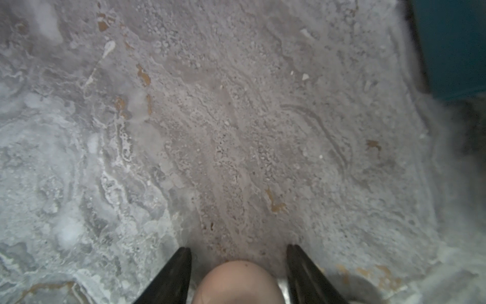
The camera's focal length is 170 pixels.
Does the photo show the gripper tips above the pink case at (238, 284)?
Yes.
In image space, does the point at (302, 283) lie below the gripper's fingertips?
Yes.
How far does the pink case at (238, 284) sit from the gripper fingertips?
Around 1.7 cm.
